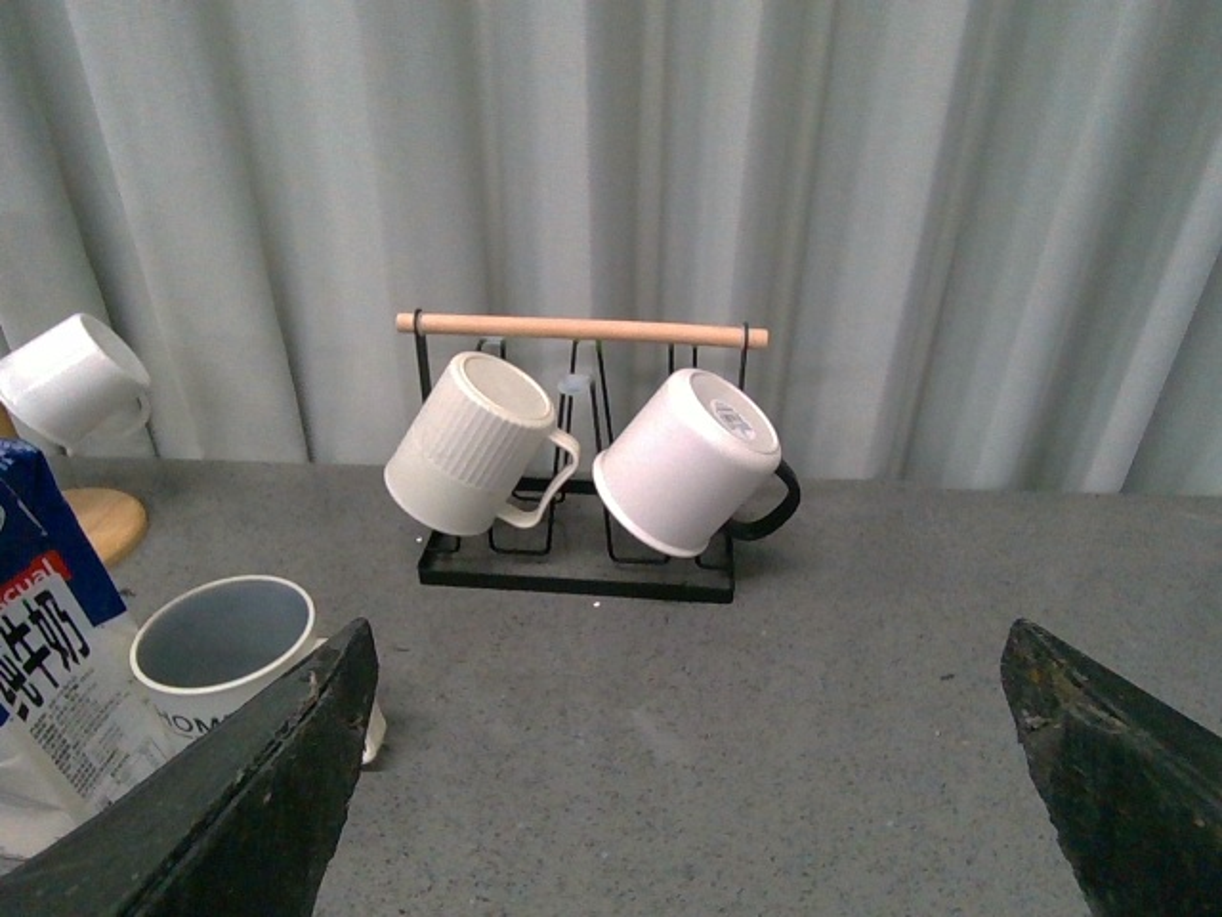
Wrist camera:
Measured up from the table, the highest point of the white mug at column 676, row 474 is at 162mm.
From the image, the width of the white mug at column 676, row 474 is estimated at 114mm.
